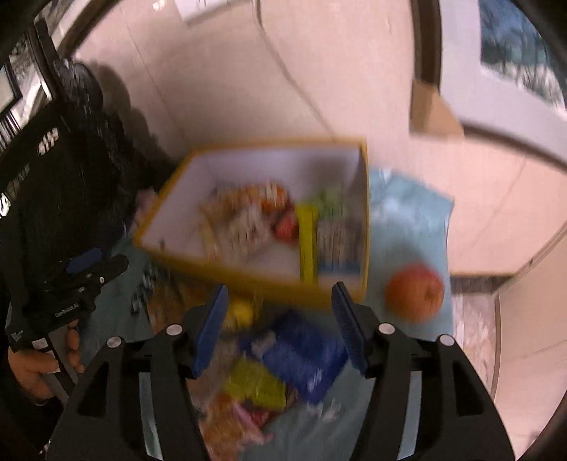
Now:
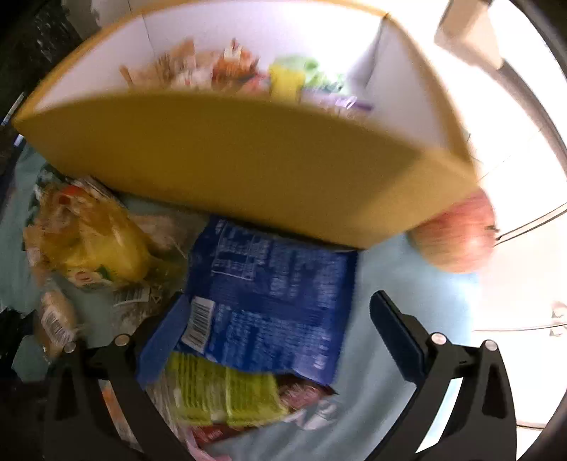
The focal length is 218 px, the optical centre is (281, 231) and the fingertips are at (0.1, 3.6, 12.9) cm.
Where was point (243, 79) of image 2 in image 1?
[281, 212]
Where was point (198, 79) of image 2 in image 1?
[253, 217]
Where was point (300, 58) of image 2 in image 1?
[316, 187]
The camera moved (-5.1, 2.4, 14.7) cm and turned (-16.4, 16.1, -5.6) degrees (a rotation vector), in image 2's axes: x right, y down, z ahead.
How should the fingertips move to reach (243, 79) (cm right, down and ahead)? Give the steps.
Match in image 1: (281, 212)
Lens distortion: too large to triangulate
Depth ≈ 18.1 cm
Right of the camera ≈ -3.8 cm
Down from the camera ≈ -15.6 cm
From the fingertips = (right, down, depth) - fingertips = (-3.8, -15.6, 18.1) - (0.1, 3.6, 12.9) = (-3.9, -19.2, 5.2) cm
Between the fingers? no
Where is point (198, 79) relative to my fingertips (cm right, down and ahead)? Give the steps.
Match in image 1: (253, 217)
Lens distortion: too large to triangulate
Depth ≈ 17.1 cm
Right of the camera ≈ -8.4 cm
Down from the camera ≈ -15.5 cm
From the fingertips = (right, down, depth) - fingertips = (-8.4, -15.5, 17.1) - (0.1, 3.6, 12.9) = (-8.5, -19.1, 4.2) cm
Between the fingers? no
